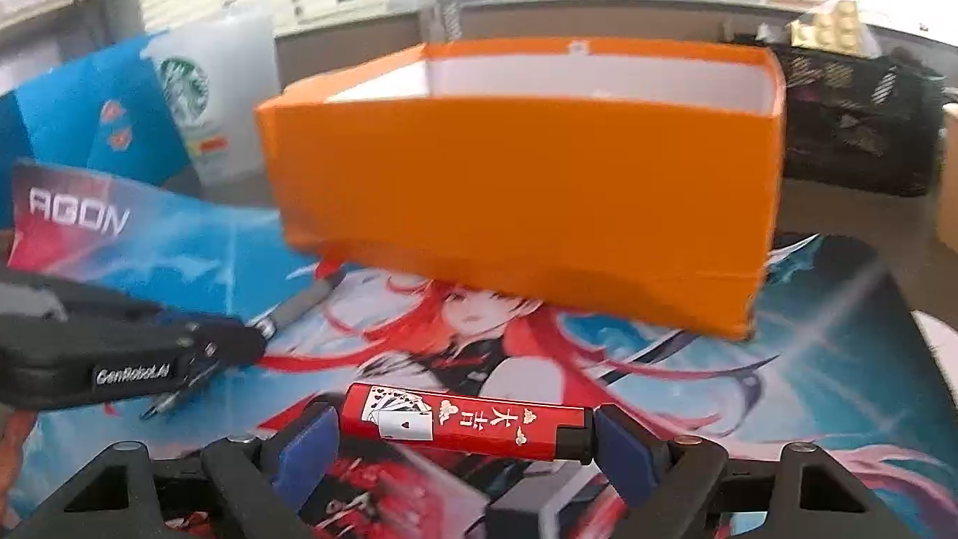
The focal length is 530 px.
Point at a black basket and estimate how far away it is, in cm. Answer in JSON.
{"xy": [863, 122], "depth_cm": 31.1}
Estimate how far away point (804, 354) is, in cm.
19.7
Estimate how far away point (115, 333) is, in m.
0.152
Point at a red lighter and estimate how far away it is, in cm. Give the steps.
Location: (464, 420)
Endpoints: (466, 453), (472, 397)
Apparent size = sqrt((472 - 466)**2 + (453 - 397)**2) = 56 px
Actual size ~ 1.5 cm
Distance from the camera = focal length * actual size / apparent size = 530 * 1.5 / 56 = 14.2 cm
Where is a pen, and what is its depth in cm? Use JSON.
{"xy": [302, 303], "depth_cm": 28.9}
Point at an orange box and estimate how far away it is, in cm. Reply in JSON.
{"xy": [523, 187], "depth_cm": 22.4}
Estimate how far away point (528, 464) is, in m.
0.179
